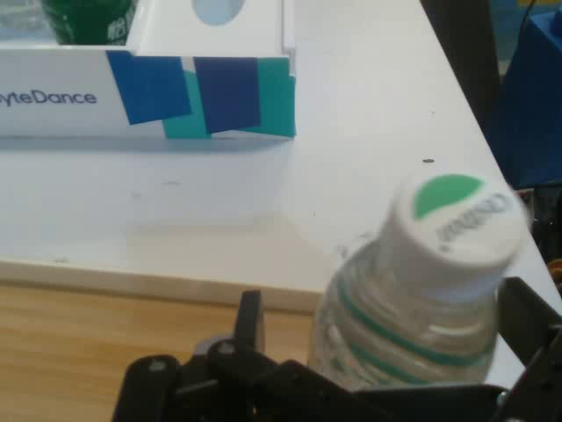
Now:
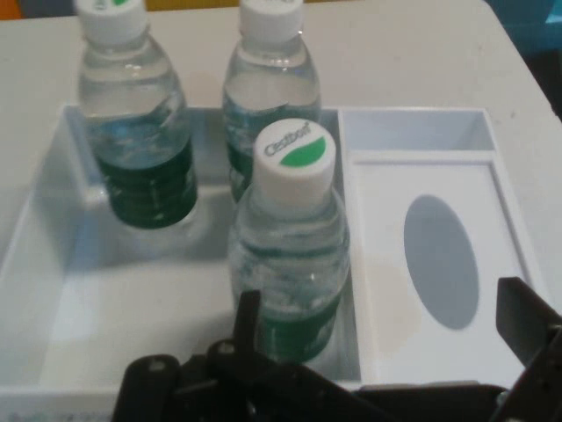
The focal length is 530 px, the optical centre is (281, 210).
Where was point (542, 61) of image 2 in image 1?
out of view
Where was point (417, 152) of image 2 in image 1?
out of view
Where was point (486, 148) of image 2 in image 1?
out of view
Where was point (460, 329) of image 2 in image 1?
[218, 26]
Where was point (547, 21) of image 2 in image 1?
out of view
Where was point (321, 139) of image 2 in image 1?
out of view
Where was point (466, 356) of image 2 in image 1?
[216, 40]
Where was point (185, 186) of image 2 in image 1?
out of view
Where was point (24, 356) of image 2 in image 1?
out of view
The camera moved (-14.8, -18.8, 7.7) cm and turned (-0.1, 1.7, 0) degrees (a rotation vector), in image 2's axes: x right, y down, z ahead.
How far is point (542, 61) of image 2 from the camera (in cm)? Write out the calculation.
In image 1: out of view, so can't triangulate
Depth: about 104.5 cm
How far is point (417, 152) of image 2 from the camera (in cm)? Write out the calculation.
In image 1: out of view, so can't triangulate
Depth: about 35.6 cm
